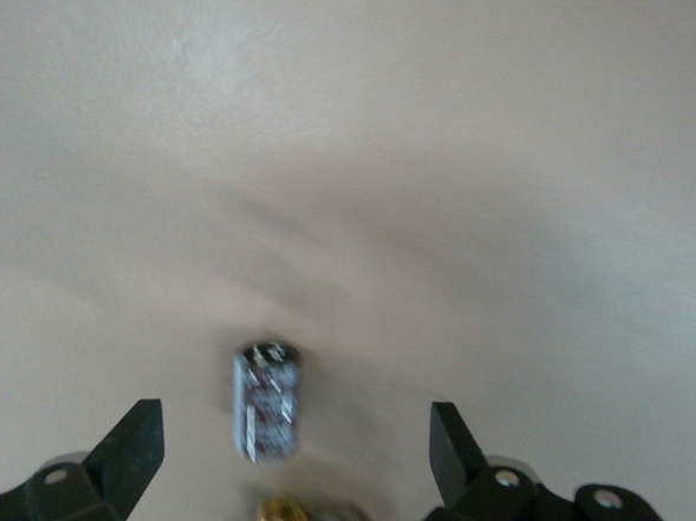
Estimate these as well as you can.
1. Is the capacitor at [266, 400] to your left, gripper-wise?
Yes.
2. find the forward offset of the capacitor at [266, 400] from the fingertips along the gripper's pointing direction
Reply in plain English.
The forward distance from the fingertips along the approach axis to the capacitor at [266, 400] is 3.9 centimeters.
